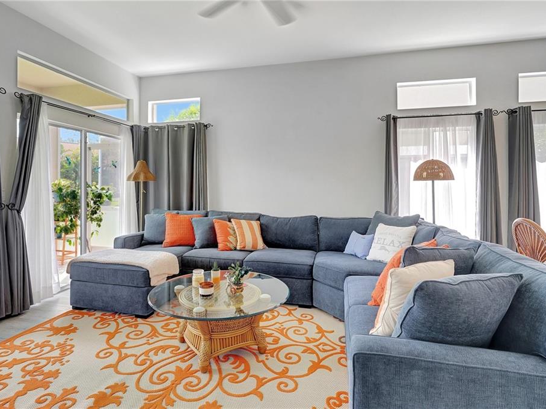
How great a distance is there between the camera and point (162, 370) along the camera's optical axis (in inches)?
79.8

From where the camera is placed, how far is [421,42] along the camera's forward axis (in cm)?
384

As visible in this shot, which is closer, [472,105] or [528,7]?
[528,7]

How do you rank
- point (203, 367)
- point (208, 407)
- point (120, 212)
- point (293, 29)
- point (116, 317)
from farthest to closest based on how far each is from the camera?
point (120, 212) → point (293, 29) → point (116, 317) → point (203, 367) → point (208, 407)

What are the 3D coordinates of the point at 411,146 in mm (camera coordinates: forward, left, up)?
(4093, -1764, 747)

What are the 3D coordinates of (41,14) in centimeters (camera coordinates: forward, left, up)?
(309, 231, 190)

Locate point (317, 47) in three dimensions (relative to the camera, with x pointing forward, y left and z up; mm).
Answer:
(3923, -551, 1948)

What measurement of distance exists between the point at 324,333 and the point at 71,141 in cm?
363

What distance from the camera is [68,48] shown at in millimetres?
3655

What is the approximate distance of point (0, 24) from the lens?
2.89 metres

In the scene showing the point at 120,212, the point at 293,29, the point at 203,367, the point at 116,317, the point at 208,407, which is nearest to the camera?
the point at 208,407

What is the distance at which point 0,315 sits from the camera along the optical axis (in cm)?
273

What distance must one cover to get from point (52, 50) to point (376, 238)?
4033mm

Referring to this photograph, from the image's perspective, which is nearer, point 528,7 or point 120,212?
point 528,7

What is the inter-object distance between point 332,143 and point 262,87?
50.8 inches

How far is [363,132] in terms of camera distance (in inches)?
167

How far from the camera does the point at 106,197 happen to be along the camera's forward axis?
437 centimetres

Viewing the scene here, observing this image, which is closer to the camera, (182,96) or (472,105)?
(472,105)

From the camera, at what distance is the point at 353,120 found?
14.0 feet

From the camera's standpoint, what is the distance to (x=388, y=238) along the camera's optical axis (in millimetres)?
3027

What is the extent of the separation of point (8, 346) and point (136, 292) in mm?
940

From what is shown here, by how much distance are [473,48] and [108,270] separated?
4.84 m

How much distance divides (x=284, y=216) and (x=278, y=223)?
0.64 m
